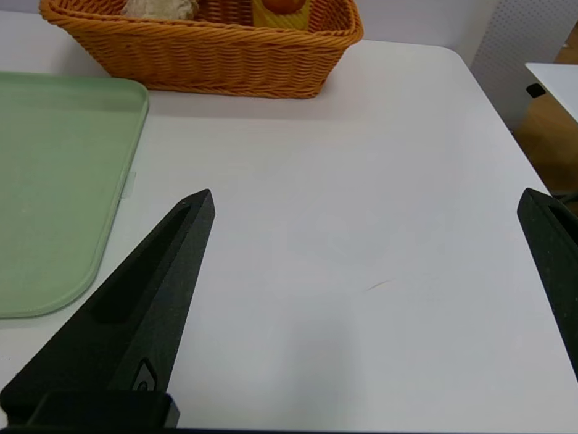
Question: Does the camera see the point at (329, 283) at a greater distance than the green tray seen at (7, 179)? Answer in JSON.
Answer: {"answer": false}

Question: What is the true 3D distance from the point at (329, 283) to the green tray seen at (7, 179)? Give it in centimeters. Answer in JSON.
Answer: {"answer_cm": 27.3}

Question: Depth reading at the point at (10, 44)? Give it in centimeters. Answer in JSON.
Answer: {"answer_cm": 49.7}

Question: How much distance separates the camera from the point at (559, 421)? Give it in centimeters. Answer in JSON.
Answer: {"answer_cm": 23.2}

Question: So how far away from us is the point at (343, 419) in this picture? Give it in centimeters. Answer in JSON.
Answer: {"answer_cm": 23.1}

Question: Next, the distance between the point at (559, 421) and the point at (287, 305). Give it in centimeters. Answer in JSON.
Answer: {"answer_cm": 18.9}

